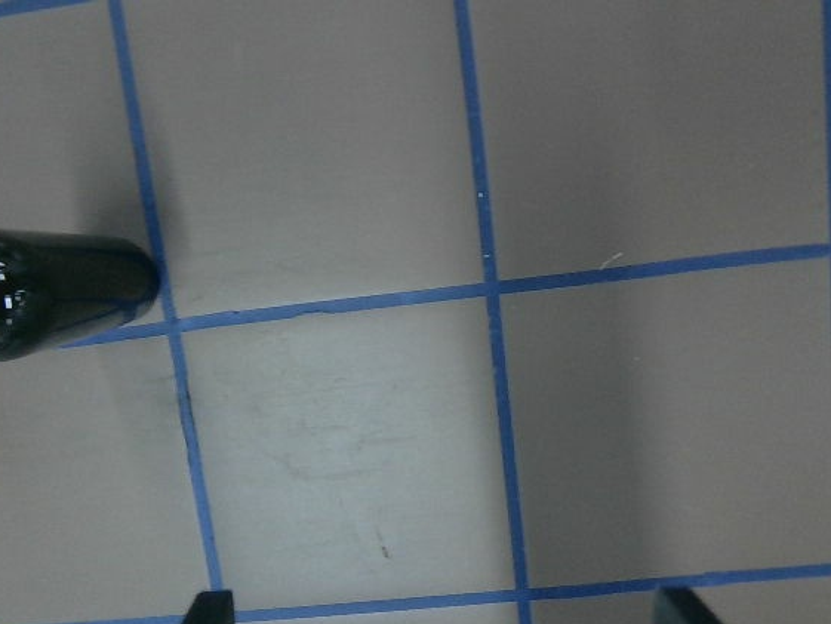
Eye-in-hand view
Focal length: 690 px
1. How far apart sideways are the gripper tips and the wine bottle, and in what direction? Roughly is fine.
That's 213 mm to the left.
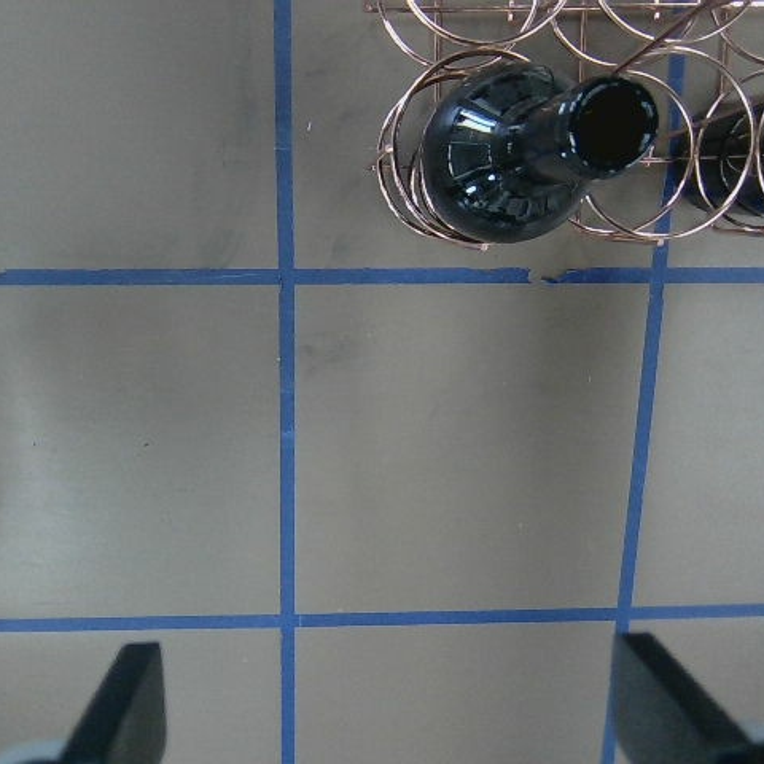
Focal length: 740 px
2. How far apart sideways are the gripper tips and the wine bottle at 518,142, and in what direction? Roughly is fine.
That's 54 mm to the right.
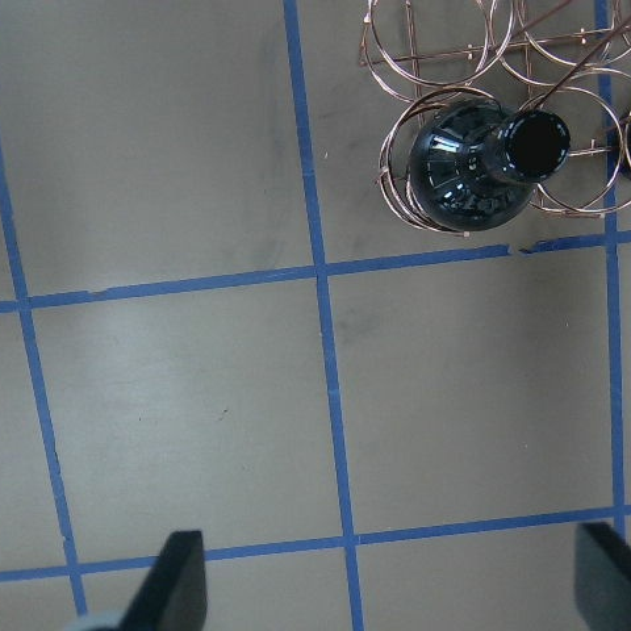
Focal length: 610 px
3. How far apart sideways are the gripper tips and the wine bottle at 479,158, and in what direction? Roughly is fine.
That's 51 mm to the right.
